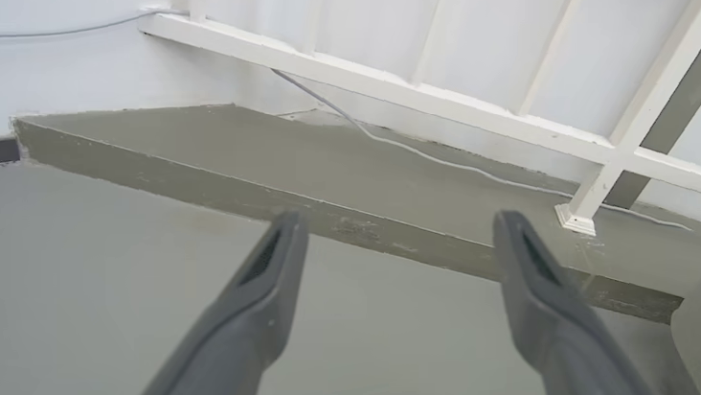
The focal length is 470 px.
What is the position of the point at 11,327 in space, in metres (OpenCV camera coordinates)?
(-0.416, 0.160, 0.592)

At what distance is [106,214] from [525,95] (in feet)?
2.381

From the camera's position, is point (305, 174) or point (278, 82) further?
point (278, 82)

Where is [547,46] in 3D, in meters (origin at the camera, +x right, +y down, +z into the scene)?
(0.325, -0.250, 0.752)

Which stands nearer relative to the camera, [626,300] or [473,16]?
[626,300]

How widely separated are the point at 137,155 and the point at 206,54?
241 mm

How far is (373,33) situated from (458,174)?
0.355 metres

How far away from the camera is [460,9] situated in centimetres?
95.8

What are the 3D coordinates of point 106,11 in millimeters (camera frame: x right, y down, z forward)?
(-387, -296, 765)

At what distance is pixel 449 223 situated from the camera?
0.833m

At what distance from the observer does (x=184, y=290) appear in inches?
27.24

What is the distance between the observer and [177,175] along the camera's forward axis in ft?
2.670

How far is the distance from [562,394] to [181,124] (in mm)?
915

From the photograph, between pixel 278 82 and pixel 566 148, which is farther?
pixel 278 82

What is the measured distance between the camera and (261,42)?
807 mm

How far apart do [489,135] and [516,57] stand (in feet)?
0.648

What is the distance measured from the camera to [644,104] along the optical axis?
768 millimetres

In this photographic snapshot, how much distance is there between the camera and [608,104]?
1033 millimetres

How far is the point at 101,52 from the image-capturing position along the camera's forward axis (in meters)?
0.803

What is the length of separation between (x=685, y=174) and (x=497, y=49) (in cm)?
44.7

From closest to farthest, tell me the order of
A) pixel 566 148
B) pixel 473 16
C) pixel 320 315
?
pixel 320 315, pixel 566 148, pixel 473 16

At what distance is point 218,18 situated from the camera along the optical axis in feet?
2.839

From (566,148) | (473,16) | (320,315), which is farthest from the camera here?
(473,16)
